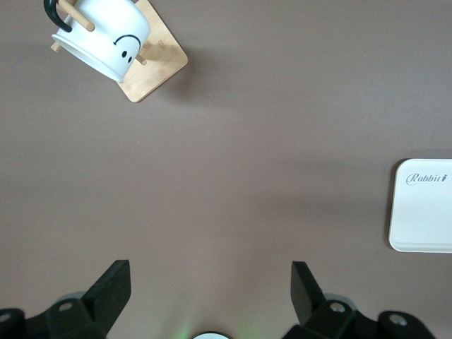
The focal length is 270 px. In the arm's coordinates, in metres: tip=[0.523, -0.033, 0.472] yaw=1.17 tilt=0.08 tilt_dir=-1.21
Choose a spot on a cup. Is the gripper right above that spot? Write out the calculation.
Cup: pixel (109, 49)
Spot straight below the gripper: (235, 169)
Gap right in the image ≈ -0.138 m
Gap up in the image ≈ 0.186 m
Image right, in the arm's axes = (cos(yaw), sin(yaw)) = (cos(1.17), sin(1.17)) = (0.390, 0.921)
Image up, in the arm's axes = (-sin(yaw), cos(yaw)) = (-0.921, 0.390)
Move = gap right × image right + gap up × image up = -0.138 × (0.390, 0.921) + 0.186 × (-0.921, 0.390) = (-0.225, -0.055) m
New position = tip + move = (0.523, -0.033) + (-0.225, -0.055) = (0.298, -0.088) m
Distance to move = √((-0.225)² + (-0.055)²) = 0.232 m
Lined up (within 0.02 m)? 0.232 ≥ 0.02, so no
